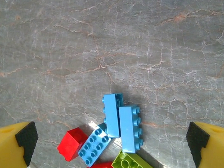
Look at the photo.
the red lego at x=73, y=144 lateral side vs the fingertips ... left
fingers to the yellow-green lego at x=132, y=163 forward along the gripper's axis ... 0.08 meters
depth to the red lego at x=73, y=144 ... 0.27 meters
